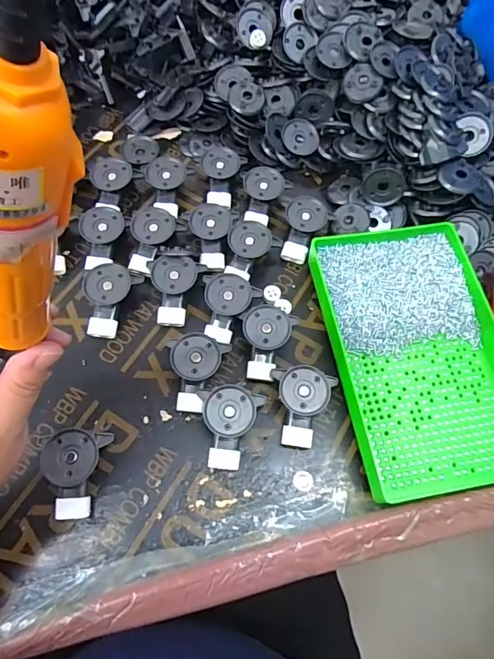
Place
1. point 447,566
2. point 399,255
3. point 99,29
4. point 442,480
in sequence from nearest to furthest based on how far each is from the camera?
1. point 442,480
2. point 399,255
3. point 99,29
4. point 447,566

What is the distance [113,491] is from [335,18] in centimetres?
53.7

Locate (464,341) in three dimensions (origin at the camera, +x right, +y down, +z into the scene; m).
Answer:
(0.206, 0.011, 0.419)

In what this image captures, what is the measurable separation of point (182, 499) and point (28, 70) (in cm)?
32.7

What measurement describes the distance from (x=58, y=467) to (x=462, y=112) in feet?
1.681

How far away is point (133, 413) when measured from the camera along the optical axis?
1.276ft

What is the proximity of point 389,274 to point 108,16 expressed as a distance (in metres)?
0.417

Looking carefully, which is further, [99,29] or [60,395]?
[99,29]

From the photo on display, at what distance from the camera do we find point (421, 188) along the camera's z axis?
1.511 feet

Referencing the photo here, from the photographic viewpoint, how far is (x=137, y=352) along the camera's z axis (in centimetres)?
41.6

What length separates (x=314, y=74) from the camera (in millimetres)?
500

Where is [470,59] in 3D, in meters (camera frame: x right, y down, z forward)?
(0.243, -0.294, 0.481)

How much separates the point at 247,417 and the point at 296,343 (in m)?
0.096

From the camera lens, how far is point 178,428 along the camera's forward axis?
15.24 inches

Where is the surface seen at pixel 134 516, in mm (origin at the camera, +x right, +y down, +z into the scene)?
(-91, 151, 357)

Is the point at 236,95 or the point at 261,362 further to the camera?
the point at 236,95

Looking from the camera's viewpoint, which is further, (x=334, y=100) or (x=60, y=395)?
(x=334, y=100)

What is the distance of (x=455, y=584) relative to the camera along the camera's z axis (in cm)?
94.3

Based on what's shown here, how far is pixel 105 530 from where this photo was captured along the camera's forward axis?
1.149ft

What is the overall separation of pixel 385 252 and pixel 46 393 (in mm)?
351

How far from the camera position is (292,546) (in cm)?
34.6

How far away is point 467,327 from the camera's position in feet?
1.372

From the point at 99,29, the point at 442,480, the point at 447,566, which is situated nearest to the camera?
the point at 442,480
